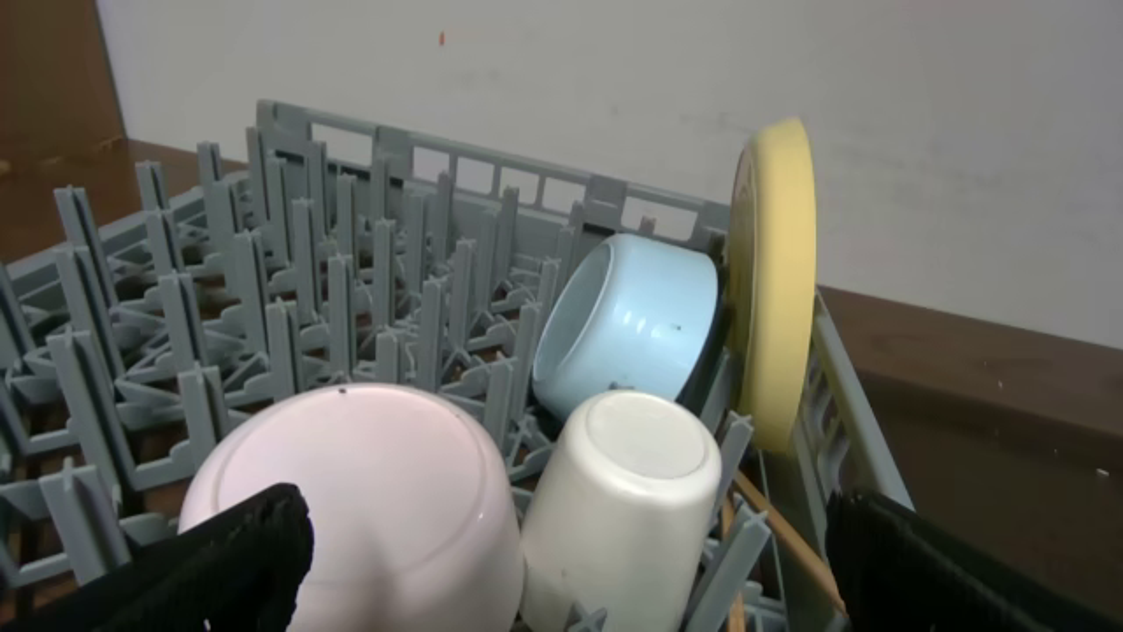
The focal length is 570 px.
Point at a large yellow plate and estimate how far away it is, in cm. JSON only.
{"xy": [769, 292], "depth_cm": 24.3}
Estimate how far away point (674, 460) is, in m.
0.19
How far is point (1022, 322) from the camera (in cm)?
60.7
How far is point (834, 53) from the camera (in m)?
0.51
